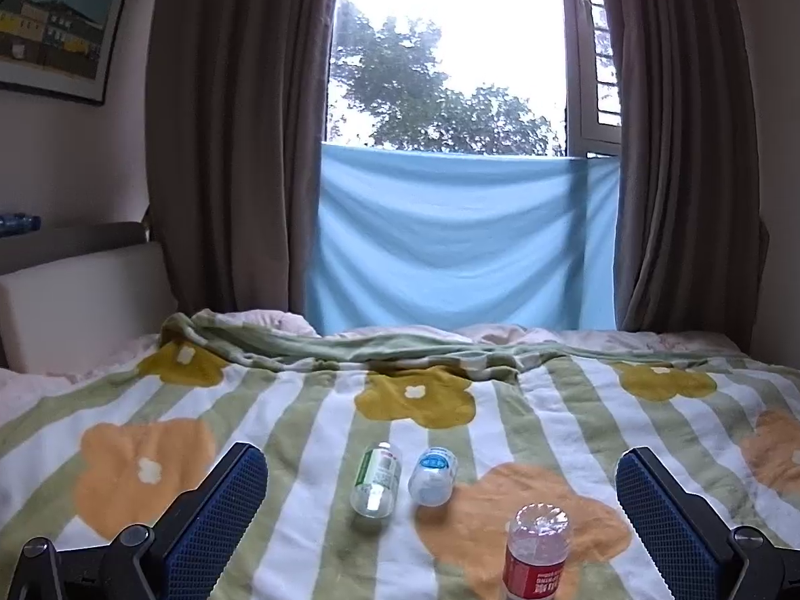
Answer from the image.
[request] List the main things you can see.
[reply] Plastic bottles, bed, blanket, curtains, window, blue cloth, framed picture
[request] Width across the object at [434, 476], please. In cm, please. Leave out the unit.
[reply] 5.8
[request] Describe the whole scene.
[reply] Clear plastic bottles lie on a bed covered by a striped blanket with large flowers. Behind the bed is a window with trees outside, brown curtains on both sides and a light blue cloth across its lower part. The two gripper jaws are open at the left and right of the view.
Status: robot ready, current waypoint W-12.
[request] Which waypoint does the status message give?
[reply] The current waypoint is W-12.
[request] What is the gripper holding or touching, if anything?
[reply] Nothing
